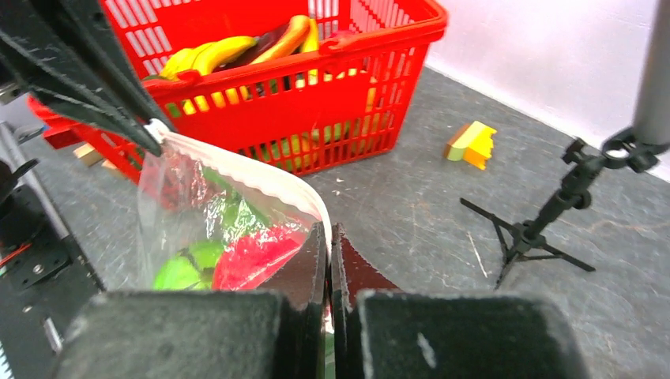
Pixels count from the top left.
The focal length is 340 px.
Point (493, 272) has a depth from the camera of 0.45 meters.
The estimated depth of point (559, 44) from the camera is 0.55 meters.
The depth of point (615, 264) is 0.45 meters.
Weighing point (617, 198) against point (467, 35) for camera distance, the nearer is point (617, 198).
